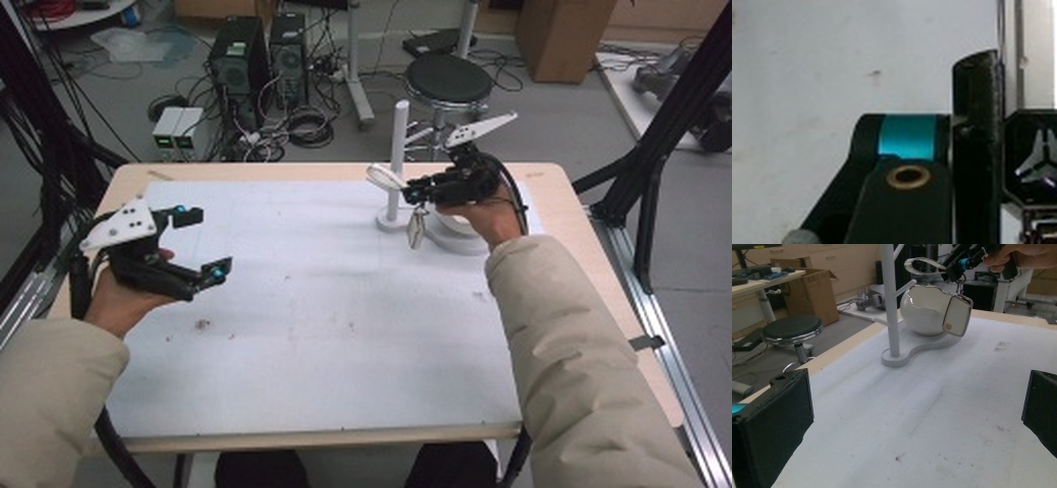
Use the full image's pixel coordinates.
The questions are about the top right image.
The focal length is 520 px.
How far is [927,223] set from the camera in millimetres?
62

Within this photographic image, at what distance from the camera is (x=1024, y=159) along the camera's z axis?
0.314 feet

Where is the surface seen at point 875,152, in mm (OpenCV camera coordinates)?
(-3, 5, 86)

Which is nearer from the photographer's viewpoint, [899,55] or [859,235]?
[859,235]

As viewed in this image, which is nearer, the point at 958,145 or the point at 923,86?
the point at 958,145

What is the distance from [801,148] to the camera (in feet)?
1.120

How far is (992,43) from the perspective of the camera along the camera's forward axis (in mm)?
345

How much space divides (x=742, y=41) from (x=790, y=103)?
84mm

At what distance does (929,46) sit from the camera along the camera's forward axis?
36.0 centimetres

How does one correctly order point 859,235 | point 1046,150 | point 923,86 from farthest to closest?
point 923,86 → point 1046,150 → point 859,235

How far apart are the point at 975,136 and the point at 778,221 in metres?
0.255

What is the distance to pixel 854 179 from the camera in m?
0.082

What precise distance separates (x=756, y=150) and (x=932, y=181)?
29.6 centimetres

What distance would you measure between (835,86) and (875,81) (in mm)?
28

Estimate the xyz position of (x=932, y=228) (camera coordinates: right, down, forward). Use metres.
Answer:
(0.005, 0.012, 0.061)

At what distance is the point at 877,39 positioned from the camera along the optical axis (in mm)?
377

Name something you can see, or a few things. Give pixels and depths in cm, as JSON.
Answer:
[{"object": "dark clasp", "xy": [1041, 157], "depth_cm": 9.5}]

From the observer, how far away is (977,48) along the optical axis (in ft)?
1.134
